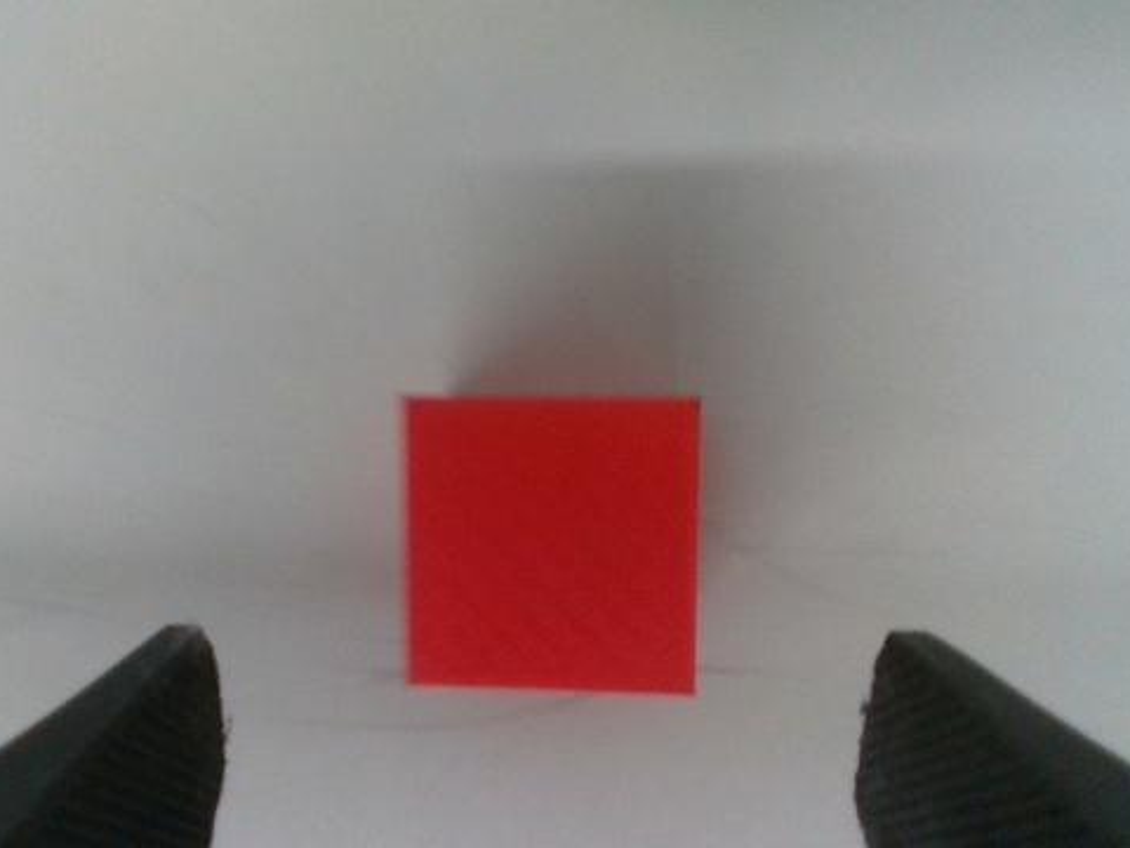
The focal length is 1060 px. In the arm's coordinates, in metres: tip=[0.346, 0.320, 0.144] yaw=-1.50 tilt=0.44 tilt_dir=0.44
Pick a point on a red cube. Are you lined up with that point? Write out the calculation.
Red cube: pixel (552, 479)
Spot straight below the gripper: (579, 634)
Offset right in the picture ~ -0.004 m
Offset up in the picture ~ 0.024 m
Picture right, in the arm's axes = (cos(yaw), sin(yaw)) = (cos(-1.50), sin(-1.50)) = (0.071, -0.997)
Picture up, in the arm's axes = (-sin(yaw), cos(yaw)) = (0.997, 0.071)
Move = offset right * picture right + offset up * picture up = -0.004 * (0.071, -0.997) + 0.024 * (0.997, 0.071) = (0.024, 0.006) m
Goal = tip + move = (0.346, 0.320) + (0.024, 0.006) = (0.370, 0.326) m
Length of the move = sqrt(0.024**2 + 0.006**2) = 0.025 m
Lined up (within 0.02 m)? 0.025 >= 0.02, so no
